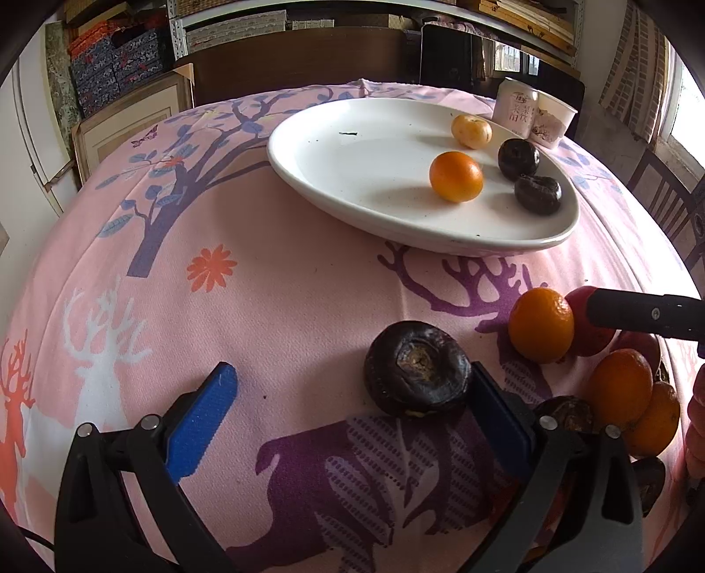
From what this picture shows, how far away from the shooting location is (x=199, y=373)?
109 mm

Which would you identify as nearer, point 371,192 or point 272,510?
point 272,510

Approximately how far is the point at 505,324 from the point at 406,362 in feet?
0.231

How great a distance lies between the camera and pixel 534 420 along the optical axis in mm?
65

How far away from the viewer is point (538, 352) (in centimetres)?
9.9

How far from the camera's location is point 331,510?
79mm

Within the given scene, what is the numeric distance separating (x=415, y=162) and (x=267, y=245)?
14.6 cm

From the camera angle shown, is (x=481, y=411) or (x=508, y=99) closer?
(x=481, y=411)

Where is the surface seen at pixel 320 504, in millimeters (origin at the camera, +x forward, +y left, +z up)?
(80, 11, -83)

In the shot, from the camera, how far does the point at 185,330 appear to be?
121 mm

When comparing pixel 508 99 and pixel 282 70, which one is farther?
pixel 282 70

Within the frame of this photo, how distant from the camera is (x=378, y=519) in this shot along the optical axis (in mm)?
77

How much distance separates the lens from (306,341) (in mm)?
121

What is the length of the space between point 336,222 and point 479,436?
14.2 cm

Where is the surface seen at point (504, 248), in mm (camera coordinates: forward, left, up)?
(111, -73, 19)

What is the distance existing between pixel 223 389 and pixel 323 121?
250 mm

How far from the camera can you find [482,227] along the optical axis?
0.523 ft

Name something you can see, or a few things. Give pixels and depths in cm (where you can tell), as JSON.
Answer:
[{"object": "white plate", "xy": [353, 176], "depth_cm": 19.3}, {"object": "dark water chestnut", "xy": [417, 368]}]
